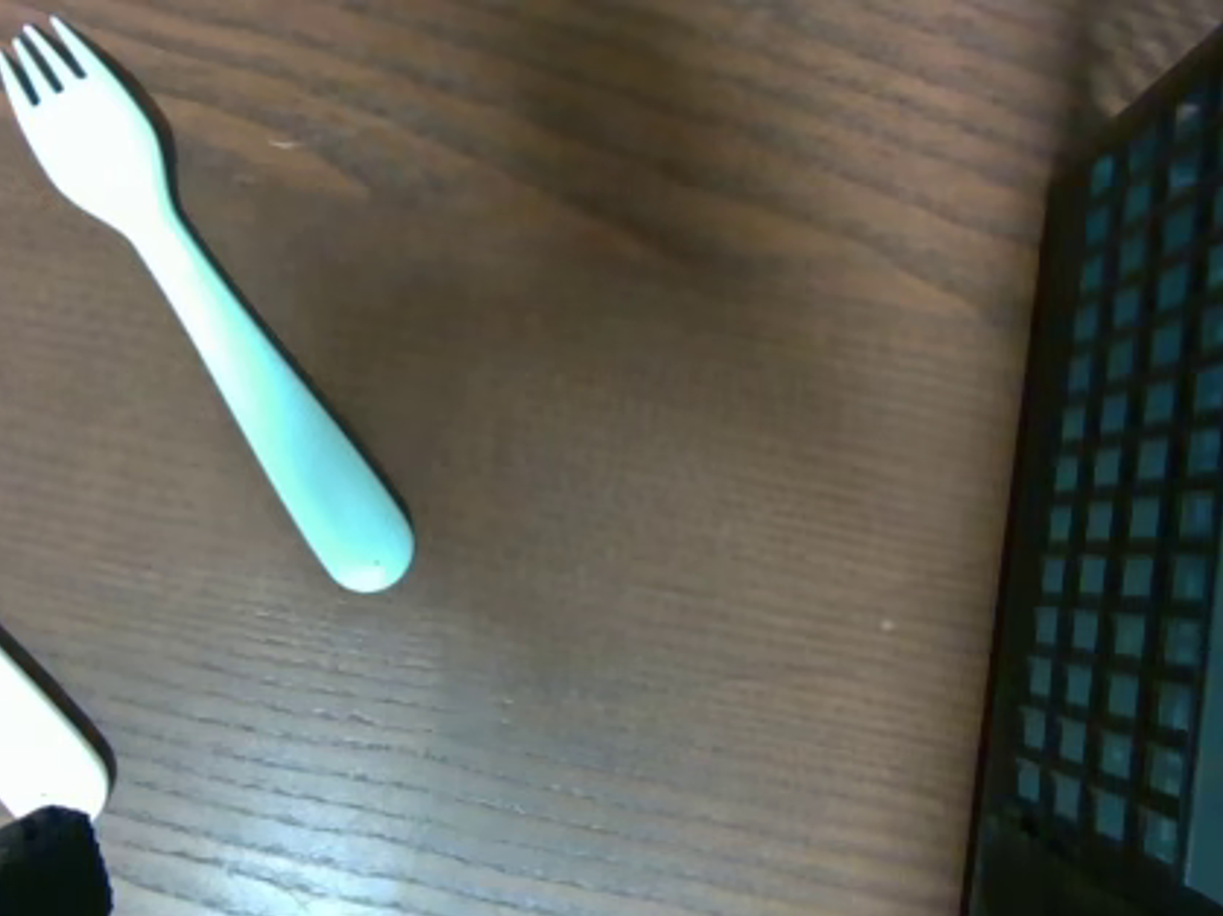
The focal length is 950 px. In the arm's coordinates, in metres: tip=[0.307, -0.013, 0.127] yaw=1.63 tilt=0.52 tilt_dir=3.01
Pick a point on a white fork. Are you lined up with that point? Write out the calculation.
White fork: pixel (89, 129)
Going straight down, the gripper lands at: (466, 696)
Offset right in the picture ≈ -0.090 m
Offset up in the picture ≈ 0.132 m
Picture right, in the arm's axes = (cos(yaw), sin(yaw)) = (cos(1.63), sin(1.63)) = (-0.059, 0.998)
Picture up, in the arm's axes = (-sin(yaw), cos(yaw)) = (-0.998, -0.059)
Move = offset right × picture right + offset up × picture up = -0.090 × (-0.059, 0.998) + 0.132 × (-0.998, -0.059) = (-0.126, -0.098) m
New position = tip + move = (0.307, -0.013) + (-0.126, -0.098) = (0.181, -0.111) m
Distance to move = √((-0.126)² + (-0.098)²) = 0.160 m
Lined up (within 0.02 m)? 0.160 ≥ 0.02, so no
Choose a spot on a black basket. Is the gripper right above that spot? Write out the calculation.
Black basket: pixel (1221, 762)
Going straight down, the gripper lands at: (466, 696)
Offset right in the picture ≈ 0.128 m
Offset up in the picture ≈ -0.003 m
Picture right, in the arm's axes = (cos(yaw), sin(yaw)) = (cos(1.63), sin(1.63)) = (-0.059, 0.998)
Picture up, in the arm's axes = (-sin(yaw), cos(yaw)) = (-0.998, -0.059)
Move = offset right × picture right + offset up × picture up = 0.128 × (-0.059, 0.998) + (-0.003) × (-0.998, -0.059) = (-0.005, 0.128) m
New position = tip + move = (0.307, -0.013) + (-0.005, 0.128) = (0.302, 0.115) m
Distance to move = √((-0.005)² + 0.128²) = 0.128 m
Lined up (within 0.02 m)? 0.128 ≥ 0.02, so no
